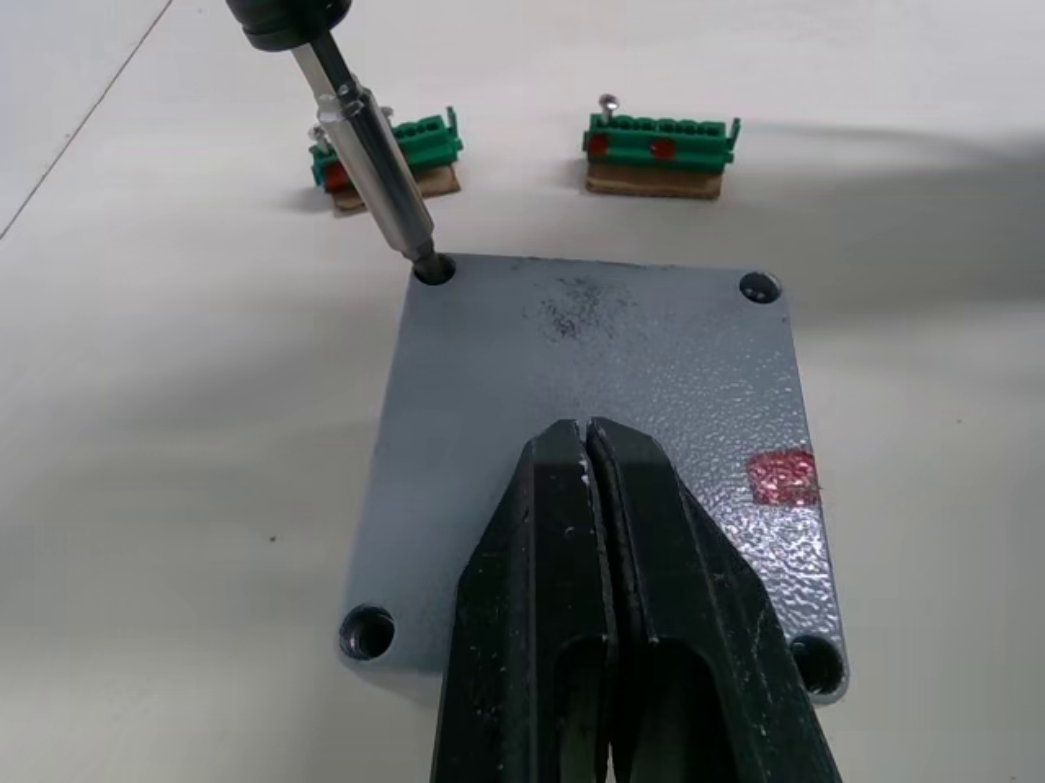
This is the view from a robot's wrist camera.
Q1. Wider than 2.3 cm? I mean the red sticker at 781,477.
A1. No.

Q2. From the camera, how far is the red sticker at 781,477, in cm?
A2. Roughly 9.8 cm.

